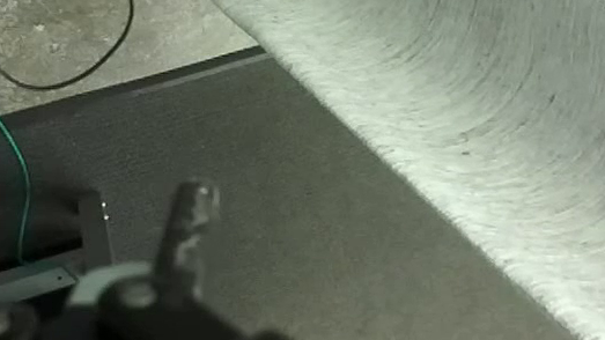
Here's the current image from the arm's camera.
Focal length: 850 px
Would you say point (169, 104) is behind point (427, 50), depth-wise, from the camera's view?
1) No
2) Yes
2
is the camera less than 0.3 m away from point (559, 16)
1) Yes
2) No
2
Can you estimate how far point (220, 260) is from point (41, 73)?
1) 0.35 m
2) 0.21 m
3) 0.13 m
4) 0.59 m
4
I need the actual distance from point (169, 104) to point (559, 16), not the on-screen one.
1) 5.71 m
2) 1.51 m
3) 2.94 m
2
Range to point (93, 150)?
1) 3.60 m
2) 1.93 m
2
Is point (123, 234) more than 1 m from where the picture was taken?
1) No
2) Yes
2
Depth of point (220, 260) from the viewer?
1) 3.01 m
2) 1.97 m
2
